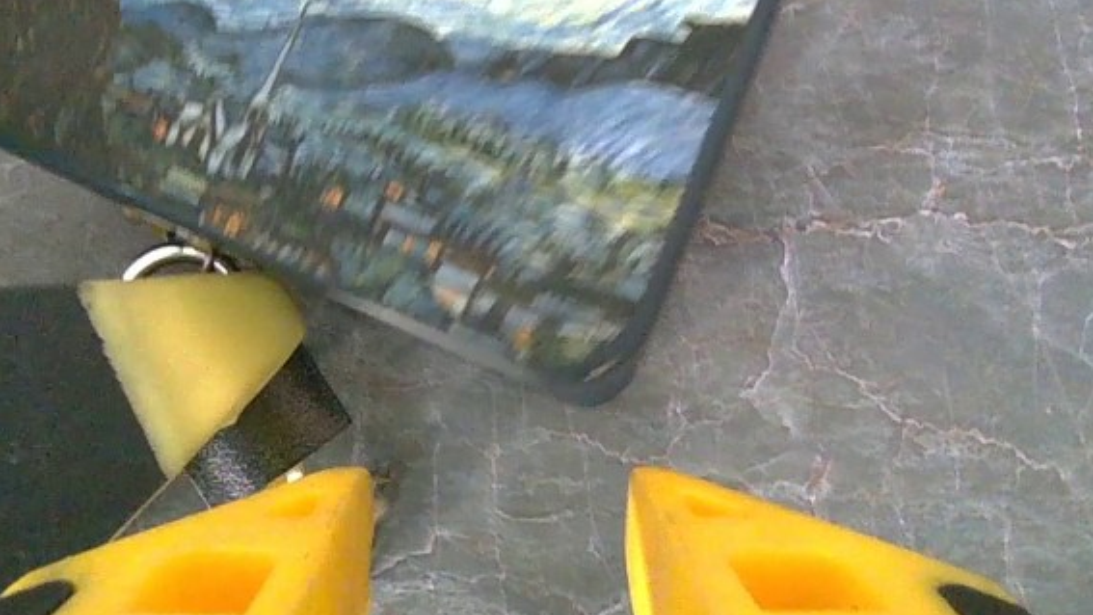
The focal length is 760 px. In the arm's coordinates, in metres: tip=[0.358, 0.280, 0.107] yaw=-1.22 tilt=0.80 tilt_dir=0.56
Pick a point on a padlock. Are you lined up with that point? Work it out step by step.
Padlock: pixel (272, 432)
Where the gripper would land if lowered straight down: (580, 488)
Gap right in the picture: about -0.058 m
Gap up in the picture: about 0.011 m
Picture right, in the arm's axes = (cos(yaw), sin(yaw)) = (cos(-1.22), sin(-1.22)) = (0.344, -0.939)
Picture up, in the arm's axes = (-sin(yaw), cos(yaw)) = (0.939, 0.344)
Move = gap right * picture right + gap up * picture up = -0.058 * (0.344, -0.939) + 0.011 * (0.939, 0.344) = (-0.010, 0.058) m
Goal = tip + move = (0.358, 0.280) + (-0.010, 0.058) = (0.348, 0.338) m
Distance to move = sqrt((-0.010)^2 + 0.058^2) = 0.059 m
Lined up (within 0.02 m)? 0.059 >= 0.02, so no
